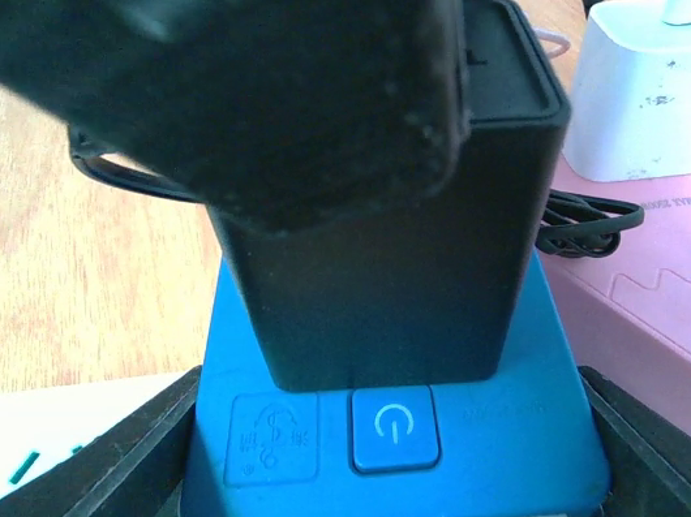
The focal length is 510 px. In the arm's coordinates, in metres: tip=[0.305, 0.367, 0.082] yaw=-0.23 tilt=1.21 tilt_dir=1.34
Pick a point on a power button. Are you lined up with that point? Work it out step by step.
Power button: at (395, 426)
Going straight down, the gripper lands at: (393, 396)
Offset right in the picture ≈ 0.000 m
Offset up in the picture ≈ -0.013 m
Picture right, in the arm's axes = (cos(yaw), sin(yaw)) = (cos(-0.23), sin(-0.23)) = (0.974, -0.228)
Picture up, in the arm's axes = (-sin(yaw), cos(yaw)) = (0.228, 0.974)
Move = offset right × picture right + offset up × picture up = 0.000 × (0.974, -0.228) + (-0.013) × (0.228, 0.974) = (-0.003, -0.013) m
Target = tip + move = (0.305, 0.367) + (-0.003, -0.013) = (0.302, 0.354) m
Distance to move = √((-0.003)² + (-0.013)²) = 0.013 m
Lined up (within 0.02 m)? 0.013 < 0.02, so yes
